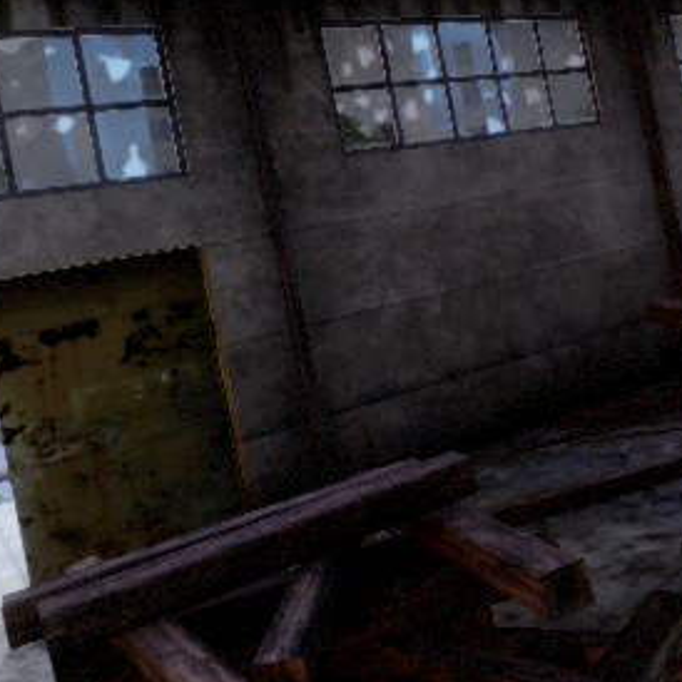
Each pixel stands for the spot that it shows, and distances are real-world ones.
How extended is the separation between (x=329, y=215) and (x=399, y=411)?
310 cm

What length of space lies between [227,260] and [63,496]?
361 centimetres

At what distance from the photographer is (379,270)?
39.1 ft

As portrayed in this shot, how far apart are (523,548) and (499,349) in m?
8.96

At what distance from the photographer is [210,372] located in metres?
10.9

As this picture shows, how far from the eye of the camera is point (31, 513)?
977cm

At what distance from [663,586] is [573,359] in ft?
22.5

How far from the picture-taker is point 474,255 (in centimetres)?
1279

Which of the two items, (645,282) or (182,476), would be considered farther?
(645,282)

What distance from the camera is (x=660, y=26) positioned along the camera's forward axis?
15.1m

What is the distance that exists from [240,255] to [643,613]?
7.18 m

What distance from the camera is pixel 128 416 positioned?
1033 cm

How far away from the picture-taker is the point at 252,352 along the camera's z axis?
10930 millimetres

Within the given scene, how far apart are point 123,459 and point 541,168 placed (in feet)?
27.3

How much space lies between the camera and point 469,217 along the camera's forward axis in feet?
41.9

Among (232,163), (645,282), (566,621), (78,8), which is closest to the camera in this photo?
(566,621)

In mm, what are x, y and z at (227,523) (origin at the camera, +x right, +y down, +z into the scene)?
(-707, 1103, 5090)

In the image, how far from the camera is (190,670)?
386cm

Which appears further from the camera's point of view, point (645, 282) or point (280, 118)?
point (645, 282)

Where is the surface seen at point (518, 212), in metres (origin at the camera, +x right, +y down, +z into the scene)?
(2.98, -2.20, 13.26)

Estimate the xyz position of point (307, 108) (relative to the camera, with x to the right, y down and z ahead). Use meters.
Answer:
(-0.49, -3.44, 11.33)

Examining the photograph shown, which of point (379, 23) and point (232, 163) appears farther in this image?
point (379, 23)

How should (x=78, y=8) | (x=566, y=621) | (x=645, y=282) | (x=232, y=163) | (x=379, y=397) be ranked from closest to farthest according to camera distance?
(x=566, y=621)
(x=78, y=8)
(x=232, y=163)
(x=379, y=397)
(x=645, y=282)
